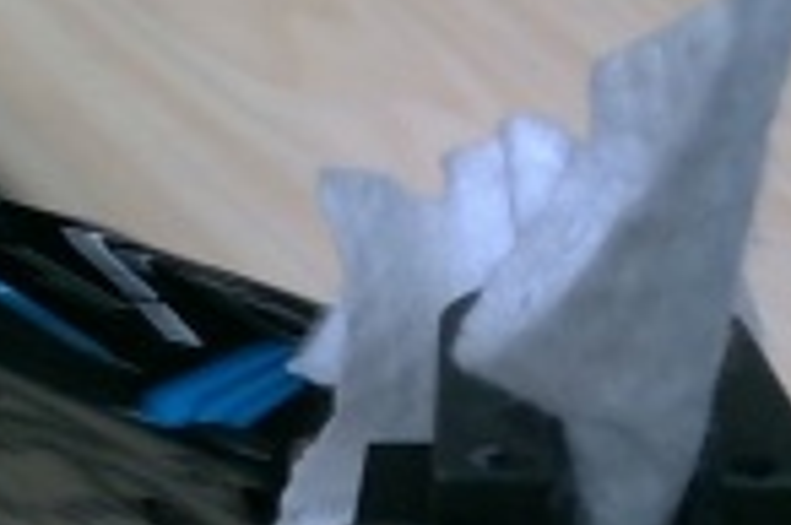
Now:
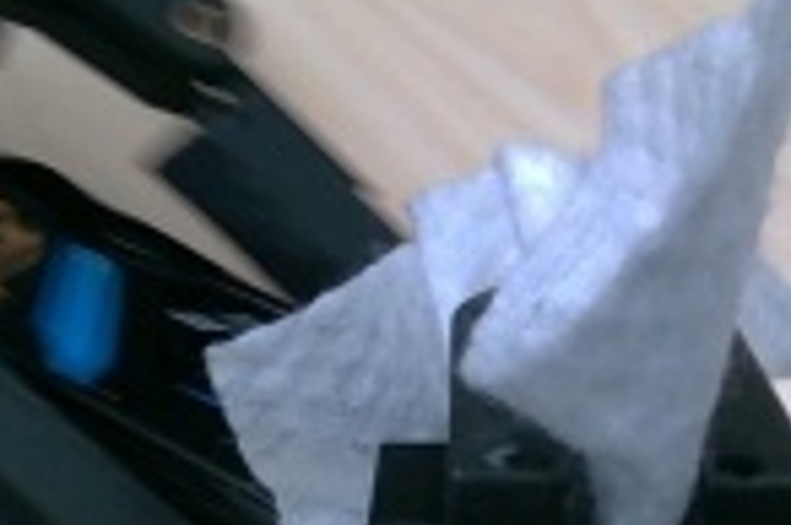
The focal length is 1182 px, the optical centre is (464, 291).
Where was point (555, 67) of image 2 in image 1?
out of view
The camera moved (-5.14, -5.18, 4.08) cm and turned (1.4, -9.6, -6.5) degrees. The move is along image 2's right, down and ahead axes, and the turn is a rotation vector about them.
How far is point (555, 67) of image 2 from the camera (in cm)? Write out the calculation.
Match in image 1: out of view, so can't triangulate
Depth by eye ~ 25.3 cm
